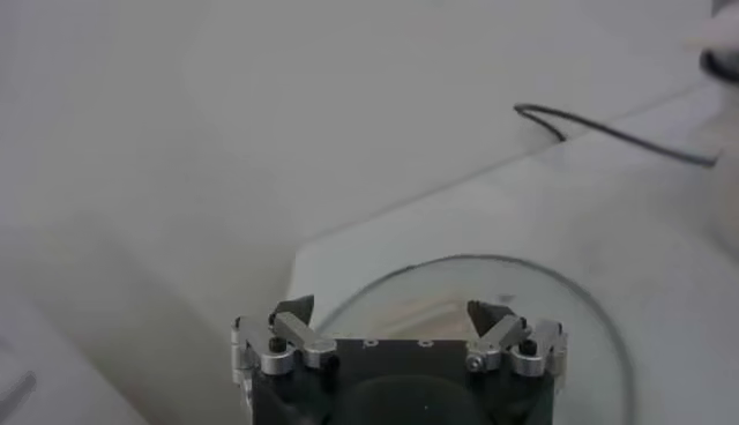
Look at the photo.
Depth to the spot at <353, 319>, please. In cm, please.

It's 38.6 cm away.

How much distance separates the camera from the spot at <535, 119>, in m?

That's 0.555 m.

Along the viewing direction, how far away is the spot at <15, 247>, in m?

It's roughly 0.562 m from the lens.

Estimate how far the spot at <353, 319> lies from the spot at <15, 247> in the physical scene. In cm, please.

Somewhere around 54.6 cm.

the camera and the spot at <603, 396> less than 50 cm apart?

Yes.

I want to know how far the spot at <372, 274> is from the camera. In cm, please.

Roughly 45.2 cm from the viewpoint.

